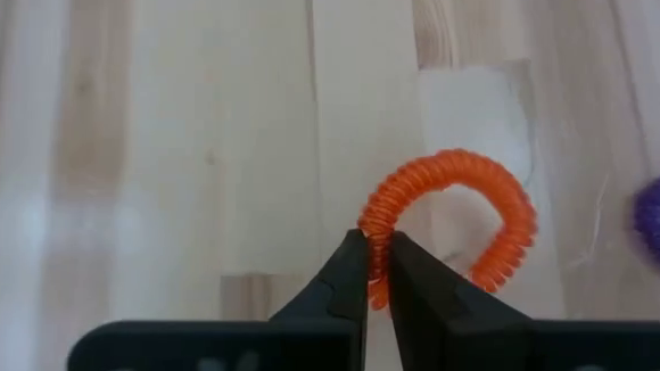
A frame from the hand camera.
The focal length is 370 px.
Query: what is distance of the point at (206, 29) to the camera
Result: 17.4 centimetres.
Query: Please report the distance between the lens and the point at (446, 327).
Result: 5.8 centimetres.
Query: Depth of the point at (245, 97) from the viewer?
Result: 16.4 centimetres.
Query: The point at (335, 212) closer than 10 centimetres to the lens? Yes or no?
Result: No.
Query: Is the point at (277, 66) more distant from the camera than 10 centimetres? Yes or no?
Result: Yes.
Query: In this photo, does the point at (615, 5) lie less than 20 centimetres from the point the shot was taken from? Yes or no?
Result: Yes.
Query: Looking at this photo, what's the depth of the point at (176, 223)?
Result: 16.1 centimetres.
